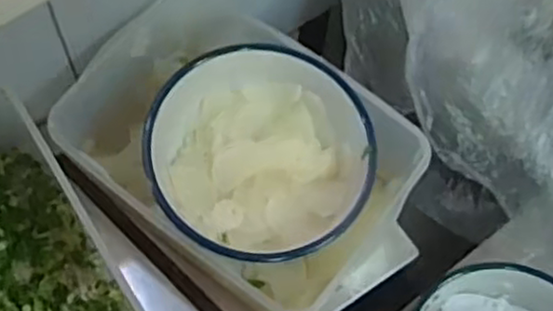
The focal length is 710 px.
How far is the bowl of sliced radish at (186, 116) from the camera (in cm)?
58.4
